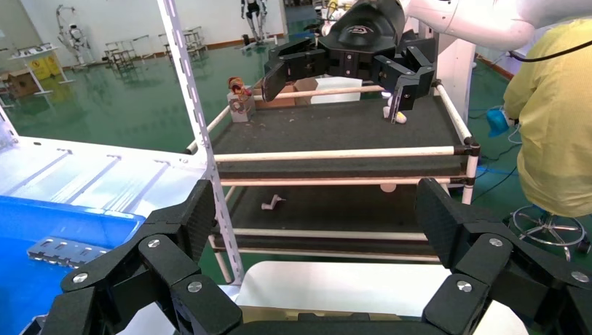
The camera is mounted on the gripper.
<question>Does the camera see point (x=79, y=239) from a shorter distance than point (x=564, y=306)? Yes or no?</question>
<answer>no</answer>
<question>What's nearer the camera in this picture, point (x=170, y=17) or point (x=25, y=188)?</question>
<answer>Point (x=170, y=17), I think.</answer>
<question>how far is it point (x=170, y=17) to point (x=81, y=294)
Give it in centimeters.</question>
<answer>~56.0 centimeters</answer>
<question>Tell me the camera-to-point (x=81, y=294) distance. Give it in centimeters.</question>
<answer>About 8.4 centimeters from the camera.</answer>
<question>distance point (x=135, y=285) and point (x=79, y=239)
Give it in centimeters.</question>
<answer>Straight line: 47.2 centimeters.</answer>
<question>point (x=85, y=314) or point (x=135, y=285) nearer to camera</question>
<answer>The closer one is point (x=85, y=314).</answer>
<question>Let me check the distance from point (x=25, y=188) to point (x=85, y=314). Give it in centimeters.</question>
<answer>Straight line: 73.4 centimeters.</answer>
